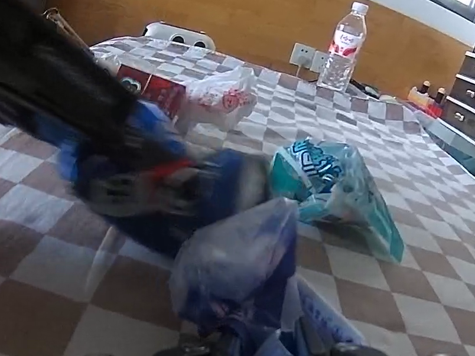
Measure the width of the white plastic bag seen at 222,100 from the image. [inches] 2.3 inches
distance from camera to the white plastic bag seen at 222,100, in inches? 13.3 inches
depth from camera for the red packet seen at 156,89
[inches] 13.2 inches
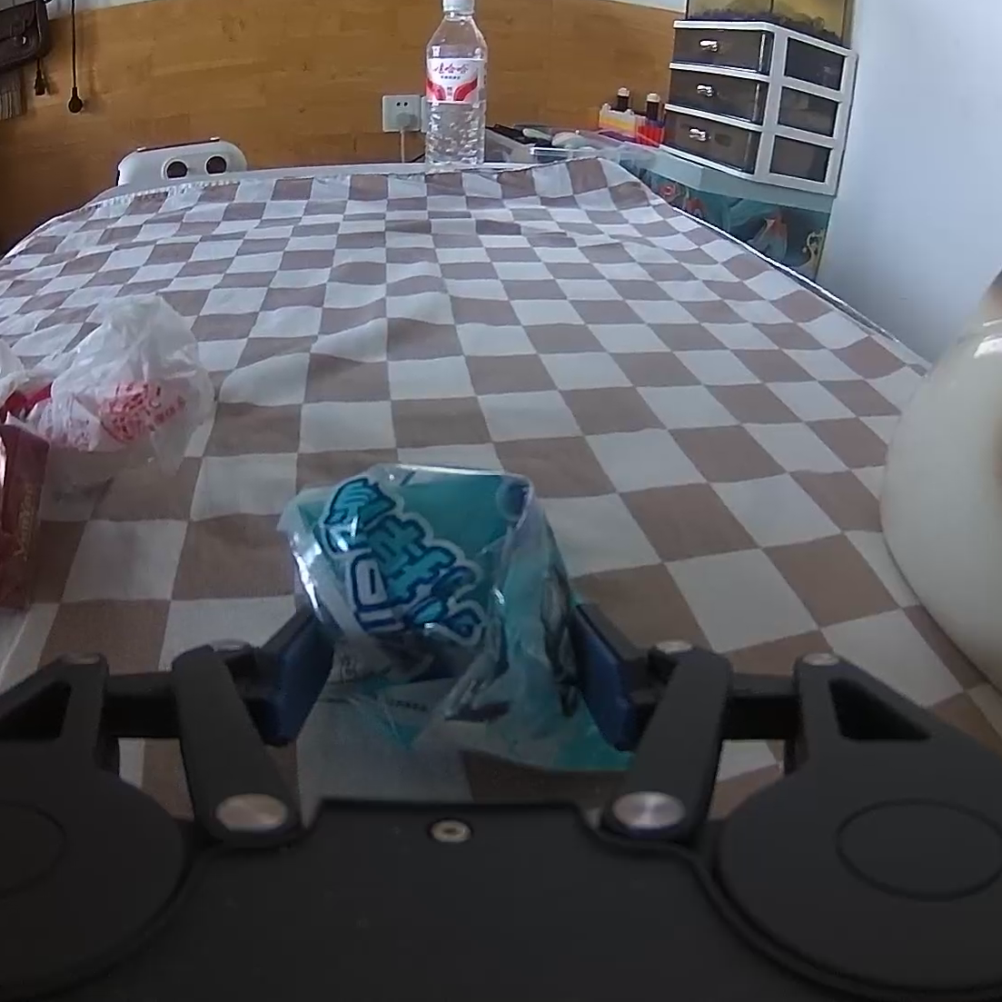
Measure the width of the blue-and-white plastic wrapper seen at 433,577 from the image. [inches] 1.8 inches
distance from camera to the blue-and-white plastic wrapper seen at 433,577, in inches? 4.7 inches
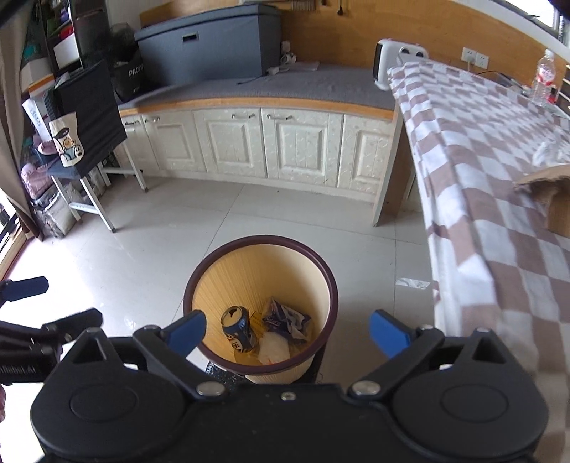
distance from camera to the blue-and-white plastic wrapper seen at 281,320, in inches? 23.0 inches
